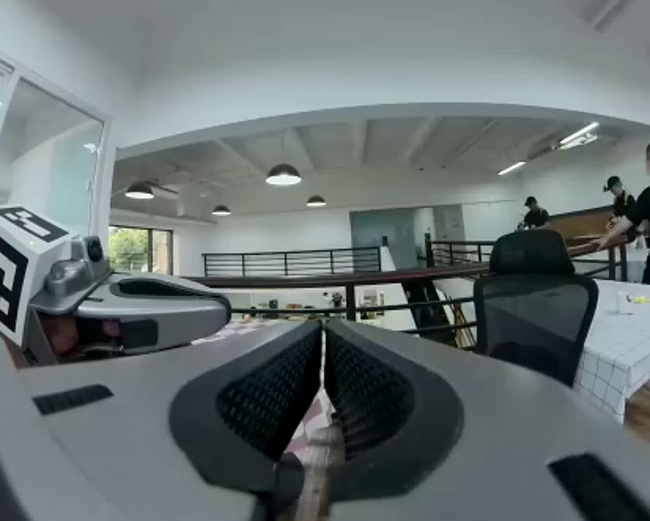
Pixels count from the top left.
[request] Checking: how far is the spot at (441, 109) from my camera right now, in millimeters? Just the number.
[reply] 1508
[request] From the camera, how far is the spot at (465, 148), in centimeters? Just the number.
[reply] 548.9
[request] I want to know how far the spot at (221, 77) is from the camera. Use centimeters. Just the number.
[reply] 159.0
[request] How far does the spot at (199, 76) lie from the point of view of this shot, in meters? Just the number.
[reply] 1.615
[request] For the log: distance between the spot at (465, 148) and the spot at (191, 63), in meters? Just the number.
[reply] 6.560
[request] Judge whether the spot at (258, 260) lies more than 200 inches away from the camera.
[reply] Yes
